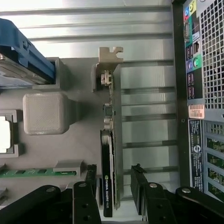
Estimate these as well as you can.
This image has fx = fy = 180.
[request] I need to know which is nearer the camera, the gpu located at (108, 159) or the grey holder tray located at (79, 140).
[reply] the gpu
[request] I need to know which is nearer the camera, the spot at pixel (105, 214) or the spot at pixel (216, 173).
[reply] the spot at pixel (105, 214)
[request] I need to know which is nearer the camera, the open computer case located at (219, 92) or the spot at pixel (195, 108).
[reply] the open computer case located at (219, 92)
[request] I need to know which is nearer the camera, the spot at pixel (217, 50) or the spot at pixel (187, 136).
[reply] the spot at pixel (217, 50)
[request] I need to know which is nearer the camera, the spot at pixel (122, 207) or the spot at pixel (216, 152).
[reply] the spot at pixel (216, 152)
[request] Tell me how far into the scene the green memory stick located at (23, 172) sits, measured from the camera.
[reply] about 24.3 cm
